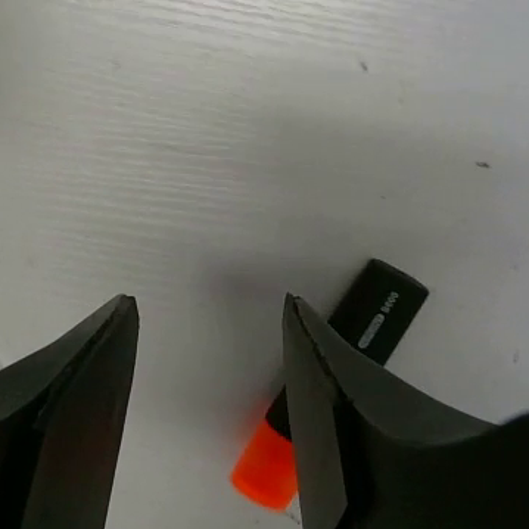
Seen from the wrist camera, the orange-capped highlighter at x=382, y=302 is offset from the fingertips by 6cm to the right.
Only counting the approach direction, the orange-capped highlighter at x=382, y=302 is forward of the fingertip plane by 3cm.
